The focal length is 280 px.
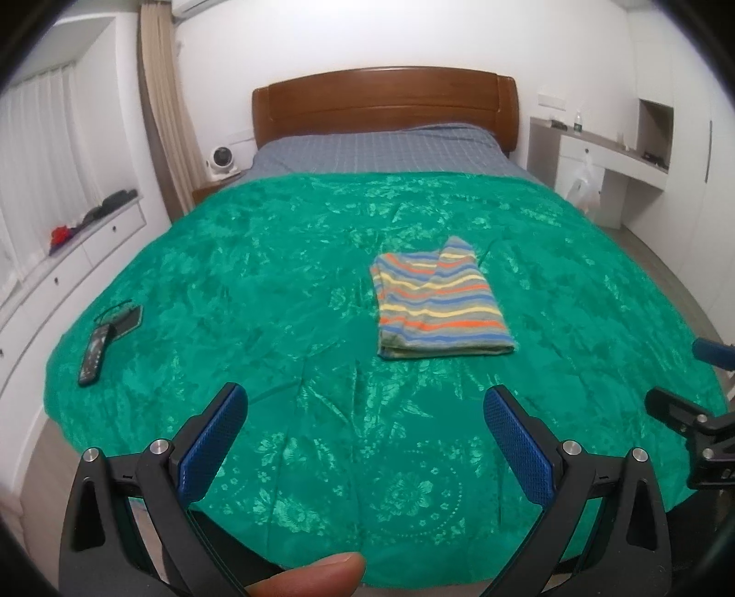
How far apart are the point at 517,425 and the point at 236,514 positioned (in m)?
0.31

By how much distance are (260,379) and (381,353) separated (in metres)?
0.17

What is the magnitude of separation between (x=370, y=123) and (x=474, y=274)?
63.00 inches

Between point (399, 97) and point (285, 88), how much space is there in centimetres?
78.2

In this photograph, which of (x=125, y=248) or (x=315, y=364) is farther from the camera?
(x=125, y=248)

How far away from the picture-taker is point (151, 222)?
67.86 inches

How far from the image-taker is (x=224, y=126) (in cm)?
174.4

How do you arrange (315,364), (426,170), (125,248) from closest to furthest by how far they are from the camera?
1. (315,364)
2. (426,170)
3. (125,248)

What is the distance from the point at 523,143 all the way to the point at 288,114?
1707mm

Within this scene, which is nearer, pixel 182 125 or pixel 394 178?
pixel 394 178

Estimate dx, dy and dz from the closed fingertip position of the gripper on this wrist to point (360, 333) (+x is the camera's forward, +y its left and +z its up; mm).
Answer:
(271, 5, -6)

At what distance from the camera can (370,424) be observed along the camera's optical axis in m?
0.29

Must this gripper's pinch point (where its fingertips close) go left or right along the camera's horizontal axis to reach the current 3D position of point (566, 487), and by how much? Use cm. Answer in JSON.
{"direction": "right", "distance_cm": 5.2}

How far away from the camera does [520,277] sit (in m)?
0.48

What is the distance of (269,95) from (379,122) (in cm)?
81.3

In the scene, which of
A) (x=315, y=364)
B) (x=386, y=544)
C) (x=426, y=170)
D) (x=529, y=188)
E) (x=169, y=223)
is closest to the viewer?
(x=386, y=544)

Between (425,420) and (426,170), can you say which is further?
(426,170)

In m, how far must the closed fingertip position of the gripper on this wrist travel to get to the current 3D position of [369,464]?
0.18

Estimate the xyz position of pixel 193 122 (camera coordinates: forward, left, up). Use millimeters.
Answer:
(1706, 1446, 1543)

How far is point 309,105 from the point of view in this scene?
1.54 m

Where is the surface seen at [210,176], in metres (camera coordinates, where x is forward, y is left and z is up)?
(1.836, 1.218, 1.015)

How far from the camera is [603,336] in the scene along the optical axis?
1.137 feet

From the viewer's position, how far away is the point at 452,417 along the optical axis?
291mm

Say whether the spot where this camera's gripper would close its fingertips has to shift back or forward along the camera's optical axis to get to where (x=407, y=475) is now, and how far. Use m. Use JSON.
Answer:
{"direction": "forward", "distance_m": 0.119}

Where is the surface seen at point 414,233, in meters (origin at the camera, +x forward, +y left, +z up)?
(0.633, -0.115, 0.165)

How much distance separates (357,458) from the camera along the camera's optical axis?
0.27 meters

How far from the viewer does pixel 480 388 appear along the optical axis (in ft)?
1.03
